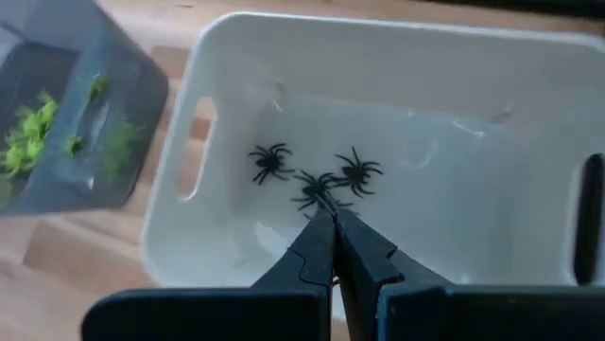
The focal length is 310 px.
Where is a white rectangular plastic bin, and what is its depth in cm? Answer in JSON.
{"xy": [463, 104], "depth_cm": 19.0}
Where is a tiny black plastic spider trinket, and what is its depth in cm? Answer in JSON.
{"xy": [318, 186], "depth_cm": 21.2}
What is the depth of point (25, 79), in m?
0.279
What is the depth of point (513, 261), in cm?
17.6
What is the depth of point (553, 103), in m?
0.154
